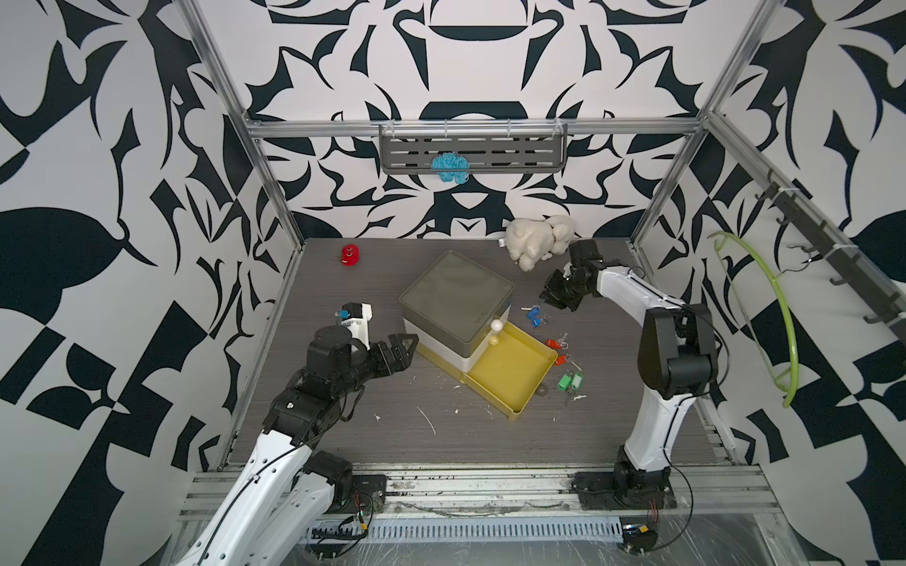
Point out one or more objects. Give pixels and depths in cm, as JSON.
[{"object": "keys with blue tag", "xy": [532, 312], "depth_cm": 104.9}, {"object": "keys with green tag", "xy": [566, 379], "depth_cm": 91.4}]
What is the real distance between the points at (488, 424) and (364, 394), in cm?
34.7
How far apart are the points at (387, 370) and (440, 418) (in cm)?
29.3
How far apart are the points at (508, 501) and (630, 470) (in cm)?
25.4
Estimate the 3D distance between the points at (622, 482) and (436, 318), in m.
0.476
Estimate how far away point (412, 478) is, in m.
0.781
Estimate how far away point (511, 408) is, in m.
0.817
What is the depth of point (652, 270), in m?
1.207
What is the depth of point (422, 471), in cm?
77.6
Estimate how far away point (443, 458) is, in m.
0.797
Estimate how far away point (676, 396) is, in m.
0.552
